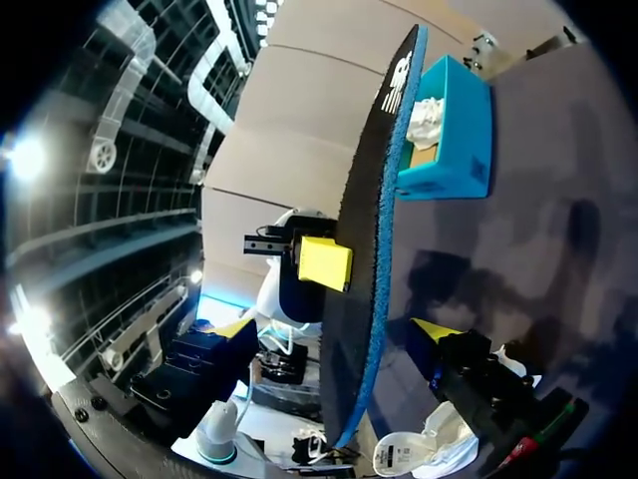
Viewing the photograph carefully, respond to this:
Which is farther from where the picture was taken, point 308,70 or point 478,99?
point 308,70

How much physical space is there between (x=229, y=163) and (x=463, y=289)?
66.98 inches

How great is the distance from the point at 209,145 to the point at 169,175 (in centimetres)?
155.6

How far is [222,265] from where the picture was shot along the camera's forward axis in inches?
73.39

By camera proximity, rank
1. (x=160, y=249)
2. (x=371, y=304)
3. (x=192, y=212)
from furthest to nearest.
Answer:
1. (x=192, y=212)
2. (x=160, y=249)
3. (x=371, y=304)

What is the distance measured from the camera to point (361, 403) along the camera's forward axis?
0.189ft

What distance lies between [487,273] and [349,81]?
1.812 meters

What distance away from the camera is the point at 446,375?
0.201ft

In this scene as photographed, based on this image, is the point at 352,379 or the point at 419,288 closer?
the point at 352,379

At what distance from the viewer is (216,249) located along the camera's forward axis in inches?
69.09

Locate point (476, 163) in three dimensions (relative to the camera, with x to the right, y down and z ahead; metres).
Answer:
(0.262, -0.151, 0.299)

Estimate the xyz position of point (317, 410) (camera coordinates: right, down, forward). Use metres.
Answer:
(-0.218, 2.290, 2.250)

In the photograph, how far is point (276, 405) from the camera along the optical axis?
6.899 feet

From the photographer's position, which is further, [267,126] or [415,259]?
[267,126]

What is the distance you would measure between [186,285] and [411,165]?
7.326 metres

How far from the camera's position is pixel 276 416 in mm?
2023

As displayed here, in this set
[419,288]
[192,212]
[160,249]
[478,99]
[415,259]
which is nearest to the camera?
[478,99]

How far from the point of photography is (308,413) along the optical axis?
7.337ft

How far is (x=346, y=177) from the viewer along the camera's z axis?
167.3cm

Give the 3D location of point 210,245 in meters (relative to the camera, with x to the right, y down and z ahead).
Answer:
(-1.141, 0.005, 1.725)

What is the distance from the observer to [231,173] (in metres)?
1.440

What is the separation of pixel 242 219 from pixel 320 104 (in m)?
1.155

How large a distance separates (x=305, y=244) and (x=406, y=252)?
0.507 m
